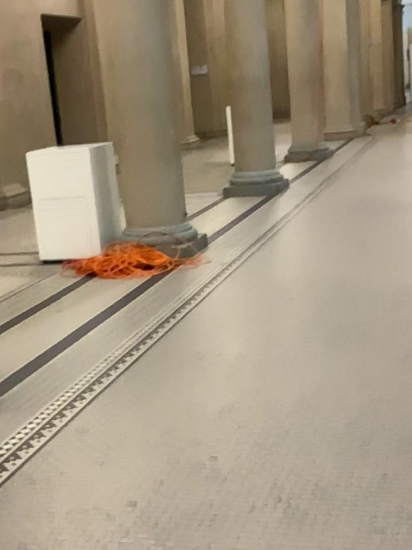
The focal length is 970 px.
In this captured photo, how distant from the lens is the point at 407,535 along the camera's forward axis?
10.2 feet

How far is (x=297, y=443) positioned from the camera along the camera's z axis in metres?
3.95

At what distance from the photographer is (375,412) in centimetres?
422

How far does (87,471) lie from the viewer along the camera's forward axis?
3857 mm

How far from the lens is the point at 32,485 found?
3771mm
